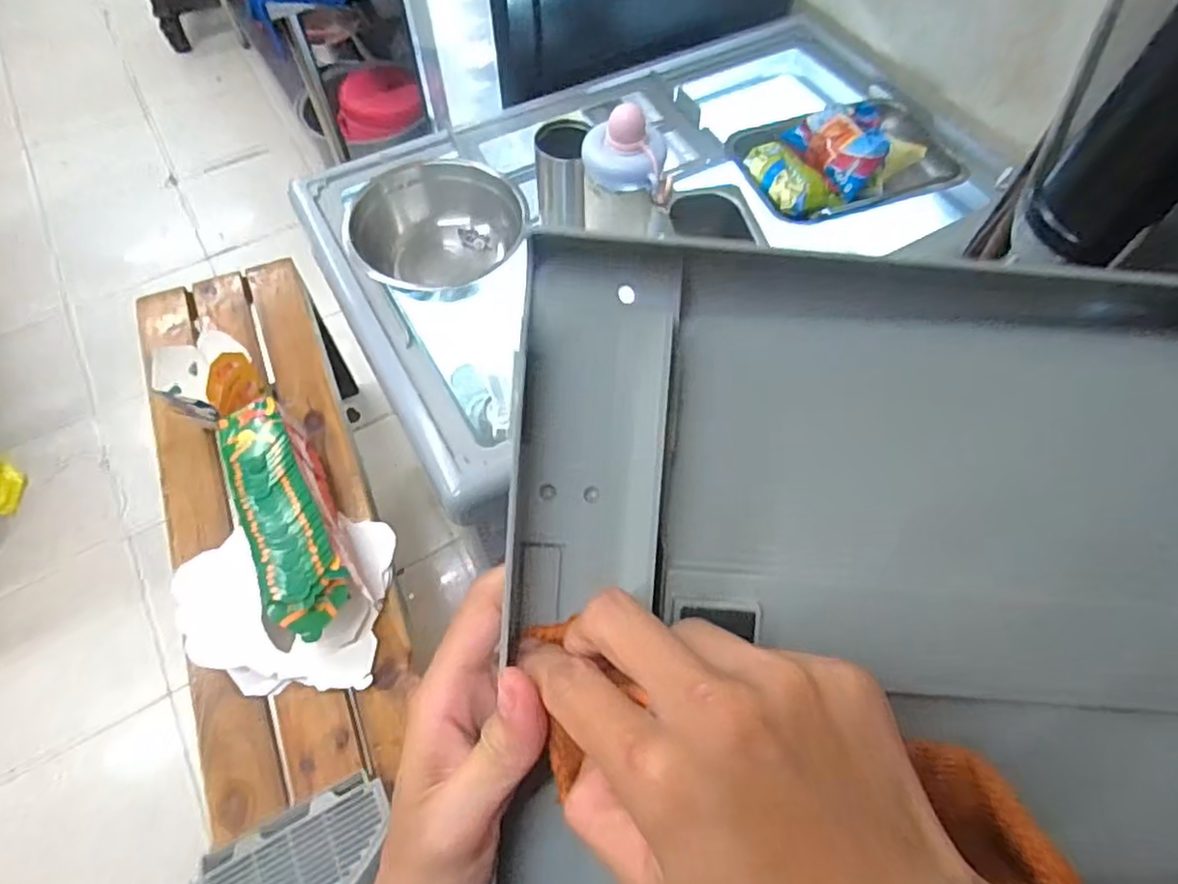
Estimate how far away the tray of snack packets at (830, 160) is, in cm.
87.4
